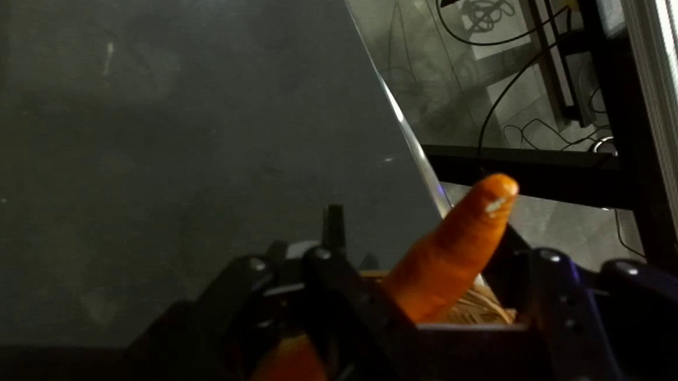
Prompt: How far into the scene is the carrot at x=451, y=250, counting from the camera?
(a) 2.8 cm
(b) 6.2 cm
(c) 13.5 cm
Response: c

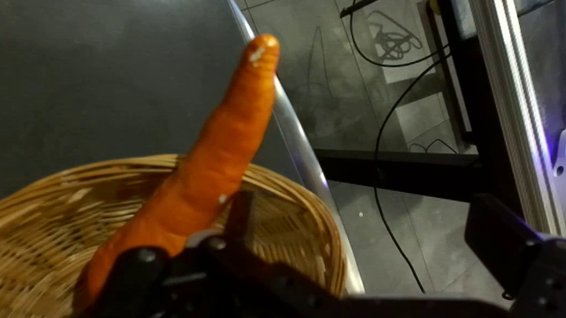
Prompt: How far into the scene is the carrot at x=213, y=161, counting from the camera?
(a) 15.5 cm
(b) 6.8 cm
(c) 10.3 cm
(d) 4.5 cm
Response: a

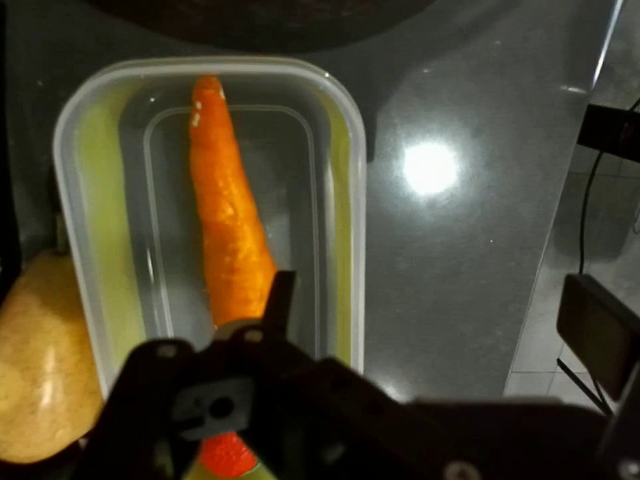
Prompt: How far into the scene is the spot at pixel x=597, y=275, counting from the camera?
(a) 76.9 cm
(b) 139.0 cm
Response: b

